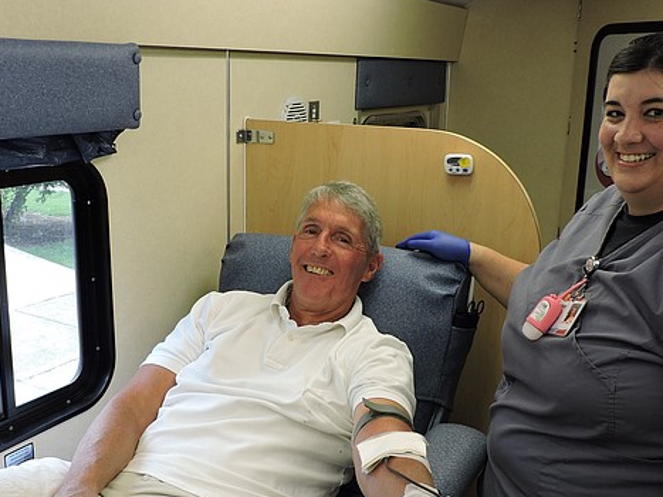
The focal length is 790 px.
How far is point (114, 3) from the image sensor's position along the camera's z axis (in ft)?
7.24

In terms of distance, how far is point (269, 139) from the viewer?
2913 millimetres

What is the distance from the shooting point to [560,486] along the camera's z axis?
169cm

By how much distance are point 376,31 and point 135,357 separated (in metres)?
1.91

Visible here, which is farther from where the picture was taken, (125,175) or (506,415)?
(125,175)

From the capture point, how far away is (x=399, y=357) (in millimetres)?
2113

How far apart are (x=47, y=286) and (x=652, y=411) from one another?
5.62 feet

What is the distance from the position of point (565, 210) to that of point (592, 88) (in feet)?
2.34

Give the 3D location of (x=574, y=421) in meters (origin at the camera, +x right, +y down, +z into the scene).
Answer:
(0.51, 0.36, 1.66)

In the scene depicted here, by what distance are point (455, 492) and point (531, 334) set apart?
0.46m

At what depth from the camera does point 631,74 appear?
175cm

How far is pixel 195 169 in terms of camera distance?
9.01 feet

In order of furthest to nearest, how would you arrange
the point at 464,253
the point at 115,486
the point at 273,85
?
the point at 273,85, the point at 464,253, the point at 115,486

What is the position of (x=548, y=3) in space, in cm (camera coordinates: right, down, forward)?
(123, -138, 456)

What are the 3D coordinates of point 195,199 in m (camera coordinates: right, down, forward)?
(-0.48, -0.17, 2.77)

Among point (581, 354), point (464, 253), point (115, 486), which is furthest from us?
point (464, 253)

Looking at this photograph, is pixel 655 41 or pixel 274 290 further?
pixel 274 290

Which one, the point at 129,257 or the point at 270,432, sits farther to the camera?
the point at 129,257

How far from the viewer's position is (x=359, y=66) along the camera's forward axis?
12.1 feet

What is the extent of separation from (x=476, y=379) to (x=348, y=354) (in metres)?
0.65

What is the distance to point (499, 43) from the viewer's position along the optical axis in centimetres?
471

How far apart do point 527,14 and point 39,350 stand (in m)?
3.41

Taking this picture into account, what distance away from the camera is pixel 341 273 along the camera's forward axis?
230 cm
